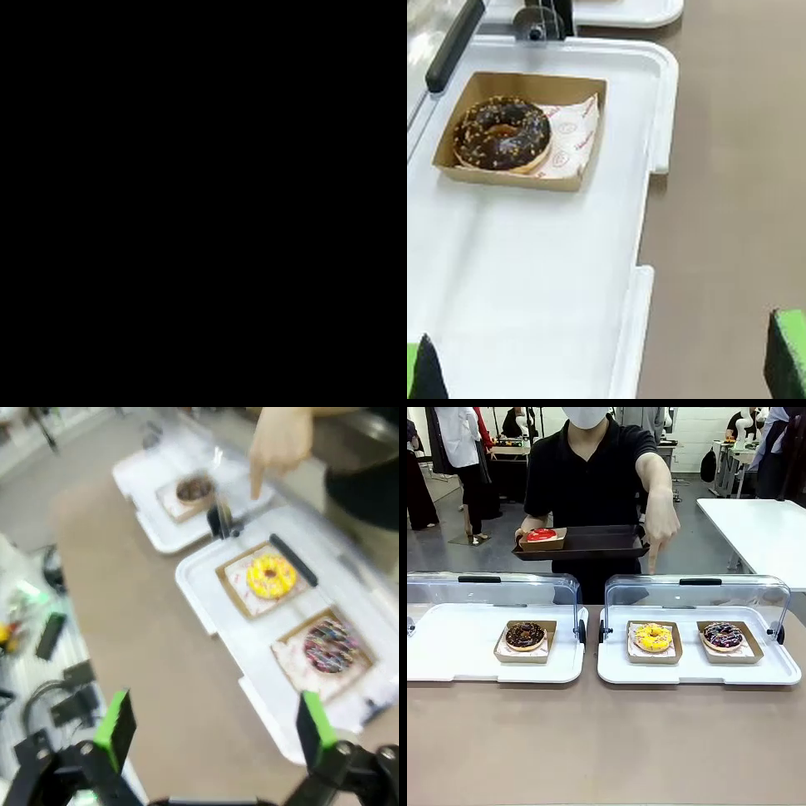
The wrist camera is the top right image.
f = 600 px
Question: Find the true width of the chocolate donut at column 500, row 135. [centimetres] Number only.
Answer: 9.2

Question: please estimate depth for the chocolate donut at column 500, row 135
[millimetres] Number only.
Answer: 558

